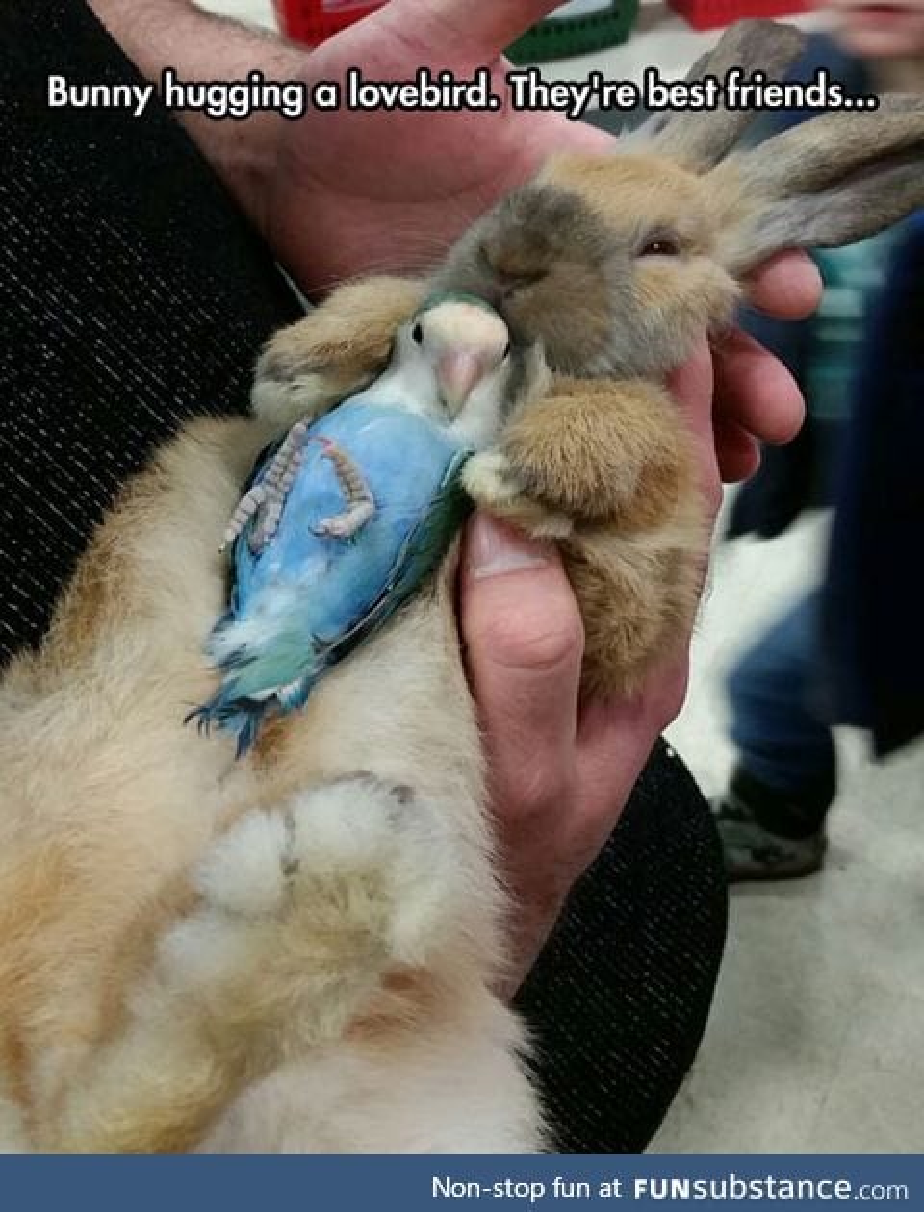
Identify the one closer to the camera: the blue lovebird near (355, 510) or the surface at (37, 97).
The blue lovebird near (355, 510).
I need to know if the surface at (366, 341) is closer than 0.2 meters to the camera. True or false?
False.
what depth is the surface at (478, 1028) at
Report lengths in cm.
47.2 centimeters.
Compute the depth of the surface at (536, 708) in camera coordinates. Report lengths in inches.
19.7 inches.
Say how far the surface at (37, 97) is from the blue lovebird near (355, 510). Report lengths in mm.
164 millimeters.
